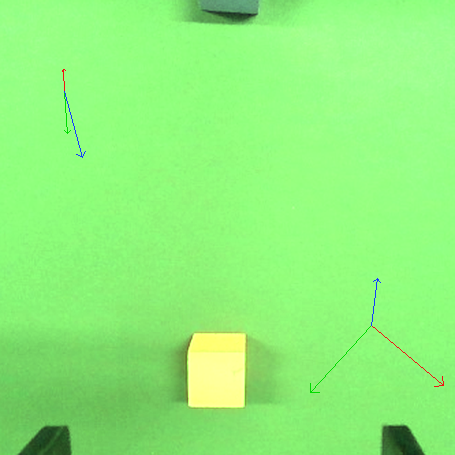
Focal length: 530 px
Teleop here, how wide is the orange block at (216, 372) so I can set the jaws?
The orange block at (216, 372): about 6.2 cm.
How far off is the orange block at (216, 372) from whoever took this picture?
That's 55.7 cm.
